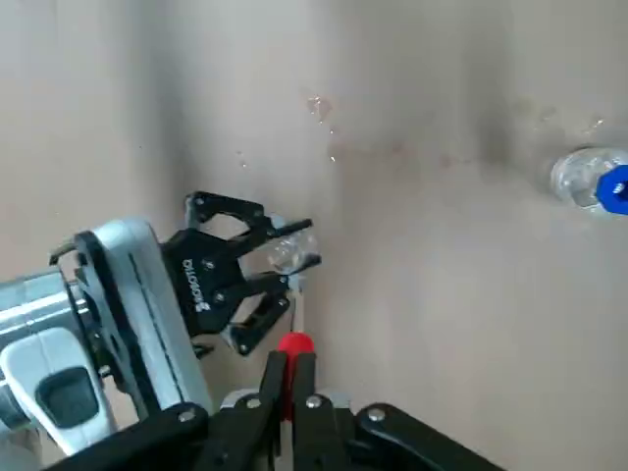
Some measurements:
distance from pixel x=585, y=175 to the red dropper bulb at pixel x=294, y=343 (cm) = 29
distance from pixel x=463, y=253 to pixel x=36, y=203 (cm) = 71
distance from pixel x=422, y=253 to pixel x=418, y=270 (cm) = 2
